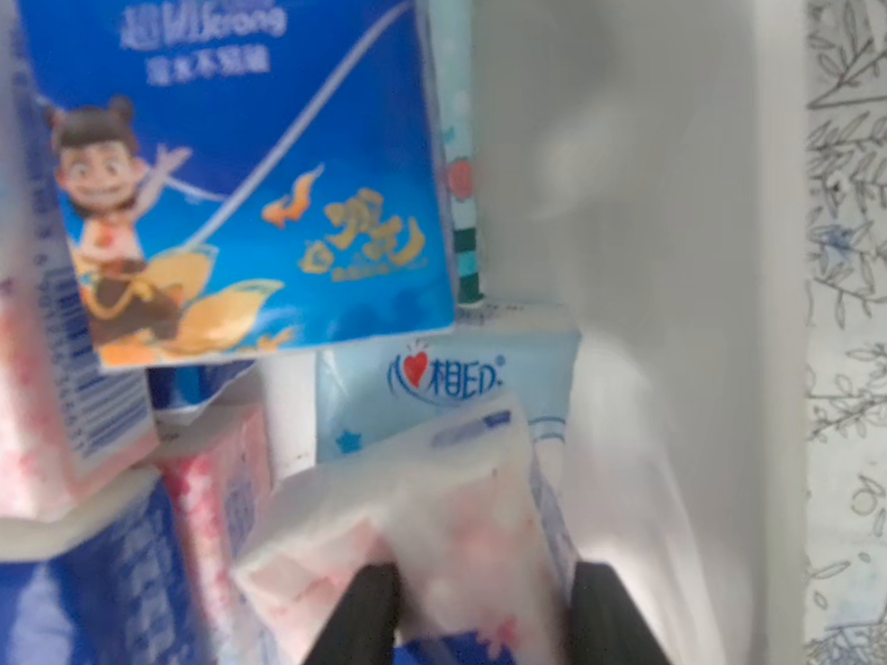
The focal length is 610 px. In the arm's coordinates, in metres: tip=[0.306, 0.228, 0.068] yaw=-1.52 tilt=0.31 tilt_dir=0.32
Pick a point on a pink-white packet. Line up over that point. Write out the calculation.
Pink-white packet: pixel (434, 515)
Where the gripper would land: (487, 598)
Gap right in the image ≈ -0.007 m
Gap up in the image ≈ 0.017 m
Image right, in the arm's axes = (cos(yaw), sin(yaw)) = (cos(-1.52), sin(-1.52)) = (0.051, -0.999)
Image up, in the arm's axes = (-sin(yaw), cos(yaw)) = (0.999, 0.051)
Move = gap right × image right + gap up × image up = -0.007 × (0.051, -0.999) + 0.017 × (0.999, 0.051) = (0.017, 0.008) m
Goal = tip + move = (0.306, 0.228) + (0.017, 0.008) = (0.323, 0.236) m
Distance to move = √(0.017² + 0.008²) = 0.019 m
Lined up before moving (within 0.02 m)? 0.019 < 0.02, so yes
